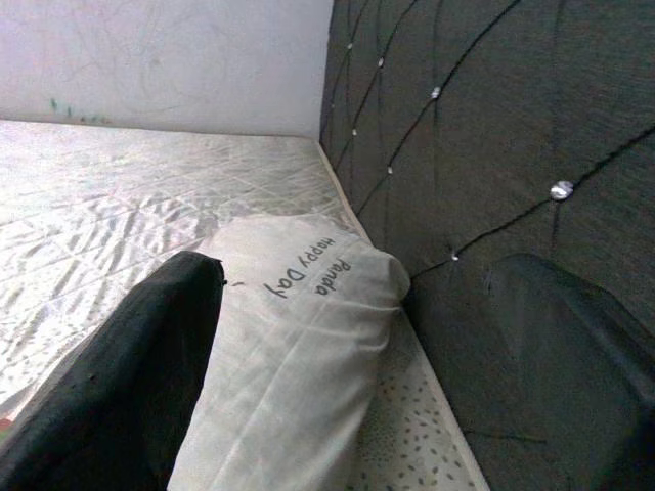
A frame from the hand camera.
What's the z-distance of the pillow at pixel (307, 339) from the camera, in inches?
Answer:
16.6
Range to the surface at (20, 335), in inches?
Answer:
22.7
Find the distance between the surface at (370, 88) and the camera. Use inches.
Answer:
33.5
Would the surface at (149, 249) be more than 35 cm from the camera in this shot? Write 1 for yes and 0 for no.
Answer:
1
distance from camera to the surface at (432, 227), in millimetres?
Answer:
595
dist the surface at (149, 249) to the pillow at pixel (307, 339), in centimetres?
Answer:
47.7
